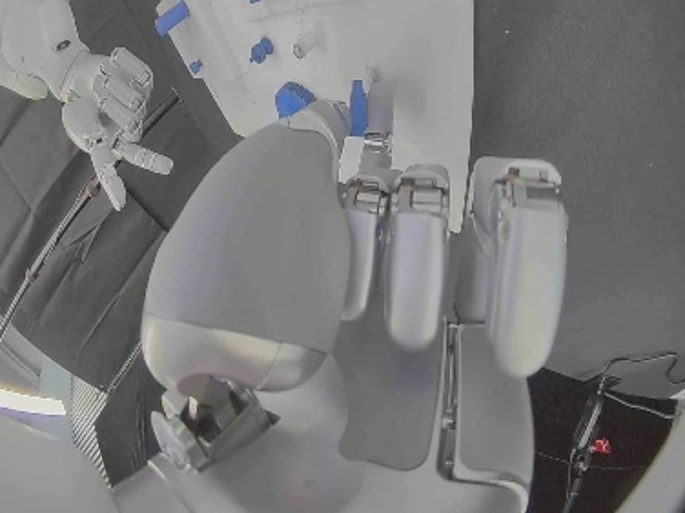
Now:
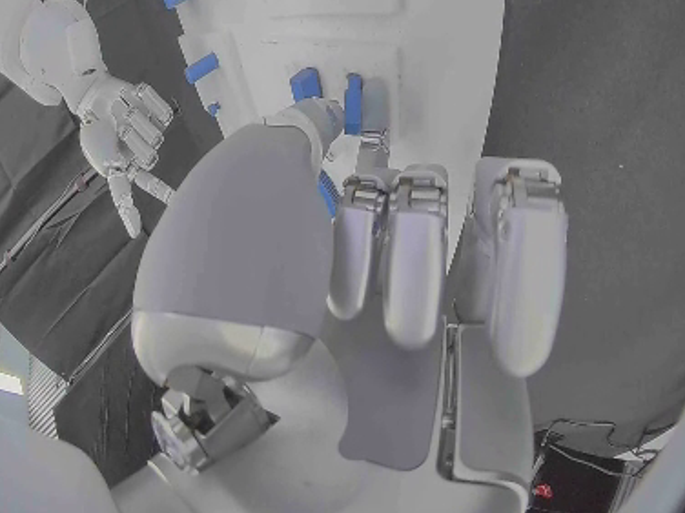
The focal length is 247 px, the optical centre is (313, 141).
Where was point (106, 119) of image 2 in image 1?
[89, 96]
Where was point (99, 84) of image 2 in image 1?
[79, 63]
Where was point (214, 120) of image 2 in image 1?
[201, 83]
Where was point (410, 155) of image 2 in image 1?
[386, 6]
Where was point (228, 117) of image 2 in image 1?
[210, 68]
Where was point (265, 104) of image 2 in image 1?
[236, 33]
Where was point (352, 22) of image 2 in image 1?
out of view
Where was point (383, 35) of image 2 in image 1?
out of view
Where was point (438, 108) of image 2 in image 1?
out of view
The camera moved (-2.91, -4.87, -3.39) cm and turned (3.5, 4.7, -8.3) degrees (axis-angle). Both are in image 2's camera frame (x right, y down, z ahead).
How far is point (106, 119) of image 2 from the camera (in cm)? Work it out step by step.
Same point in image 1: (89, 96)
Lens distortion: too large to triangulate
Depth by eye: about 22.6 cm
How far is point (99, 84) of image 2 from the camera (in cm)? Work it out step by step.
Same point in image 1: (79, 63)
Lens distortion: too large to triangulate
Depth by eye: about 22.6 cm
